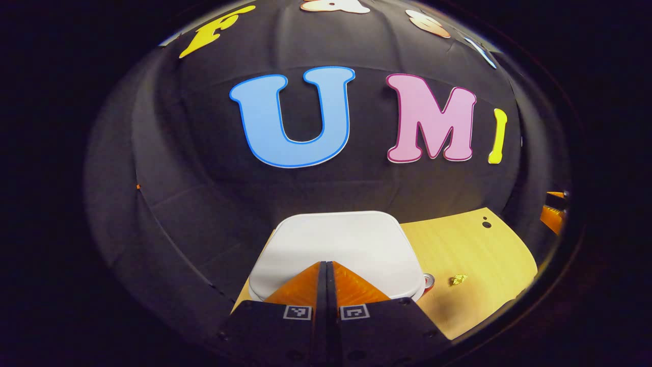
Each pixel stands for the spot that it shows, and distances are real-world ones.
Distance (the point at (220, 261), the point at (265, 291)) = 694 millimetres.
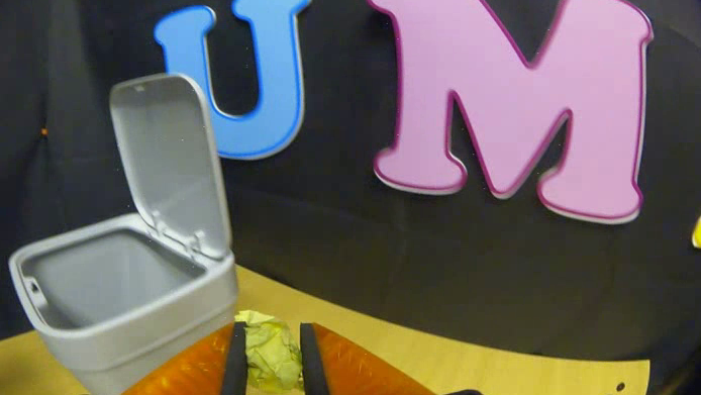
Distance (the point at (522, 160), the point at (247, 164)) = 425 millimetres.
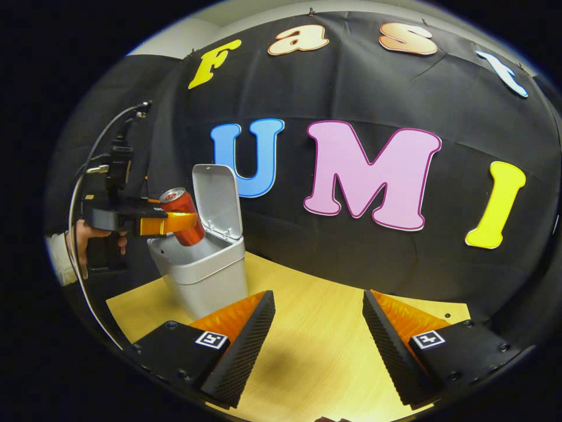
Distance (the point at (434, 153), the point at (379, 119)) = 182 millimetres.
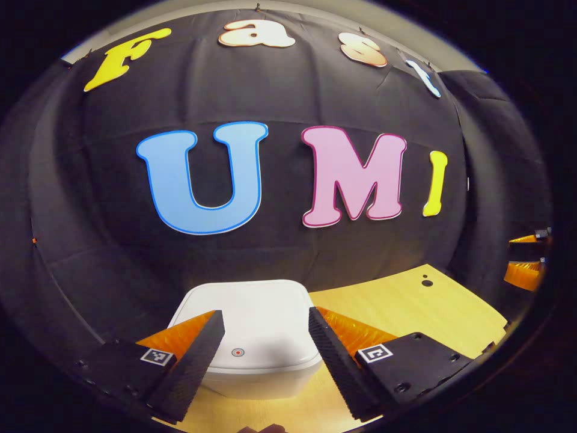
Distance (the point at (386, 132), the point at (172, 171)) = 610 millimetres.
